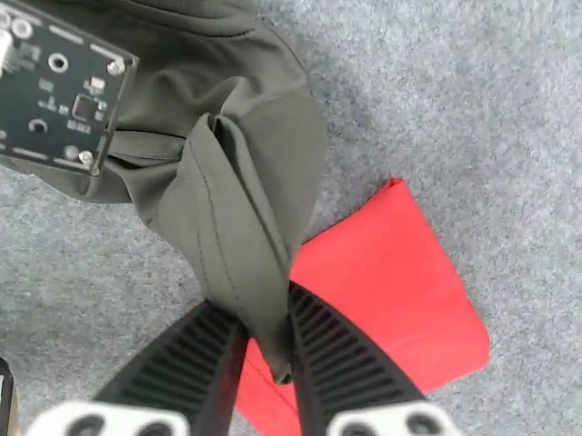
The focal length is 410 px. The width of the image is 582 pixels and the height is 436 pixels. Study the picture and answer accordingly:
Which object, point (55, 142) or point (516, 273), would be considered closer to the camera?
point (55, 142)

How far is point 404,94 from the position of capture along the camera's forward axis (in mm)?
263

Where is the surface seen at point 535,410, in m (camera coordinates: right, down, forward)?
(0.220, 0.179, 0.383)

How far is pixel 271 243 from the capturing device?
124 mm

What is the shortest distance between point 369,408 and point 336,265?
7.26 inches

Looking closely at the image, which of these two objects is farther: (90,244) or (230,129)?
(90,244)

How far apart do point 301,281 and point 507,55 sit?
0.202m

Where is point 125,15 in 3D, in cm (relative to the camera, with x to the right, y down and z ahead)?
(-8.5, -9.8, 19.9)

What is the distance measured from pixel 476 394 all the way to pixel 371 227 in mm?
206

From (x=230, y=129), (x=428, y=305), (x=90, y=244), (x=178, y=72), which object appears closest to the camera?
(x=230, y=129)

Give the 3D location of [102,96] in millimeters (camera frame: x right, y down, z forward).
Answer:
(-58, -36, 120)

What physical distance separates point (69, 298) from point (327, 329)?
0.207 m

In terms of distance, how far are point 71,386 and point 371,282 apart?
0.207 metres

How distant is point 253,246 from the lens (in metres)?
0.119

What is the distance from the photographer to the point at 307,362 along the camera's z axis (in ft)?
0.310

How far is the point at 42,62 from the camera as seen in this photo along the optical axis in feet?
0.359

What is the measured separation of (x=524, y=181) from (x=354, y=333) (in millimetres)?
259

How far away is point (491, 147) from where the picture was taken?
290mm

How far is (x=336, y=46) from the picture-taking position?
0.802ft

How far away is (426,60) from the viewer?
0.260 metres

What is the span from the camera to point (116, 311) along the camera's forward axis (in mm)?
260

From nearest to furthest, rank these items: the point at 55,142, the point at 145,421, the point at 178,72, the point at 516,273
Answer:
the point at 145,421 < the point at 55,142 < the point at 178,72 < the point at 516,273

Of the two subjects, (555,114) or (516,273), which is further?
(516,273)
